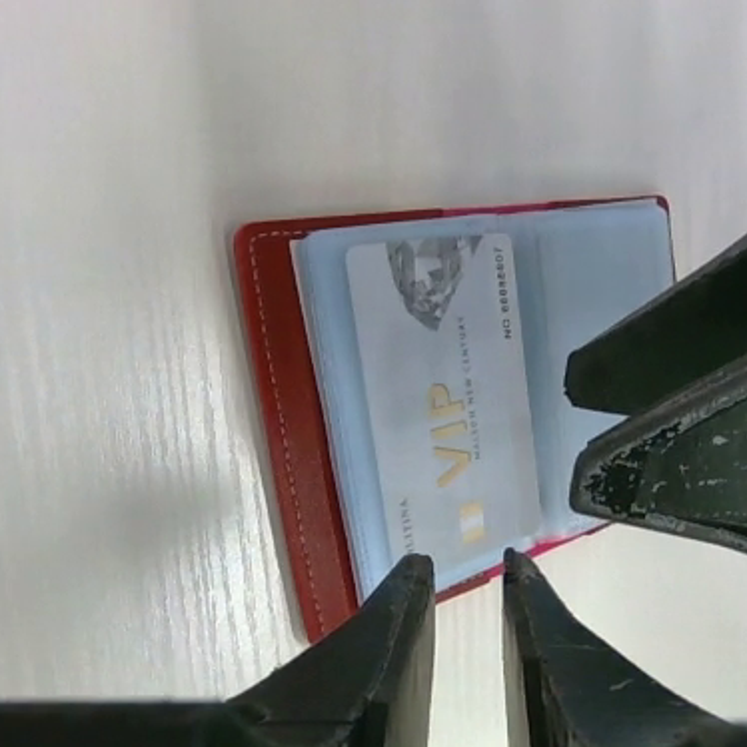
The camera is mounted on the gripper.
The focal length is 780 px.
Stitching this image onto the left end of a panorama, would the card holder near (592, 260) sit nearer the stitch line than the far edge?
yes
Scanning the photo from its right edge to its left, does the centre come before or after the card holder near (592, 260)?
after
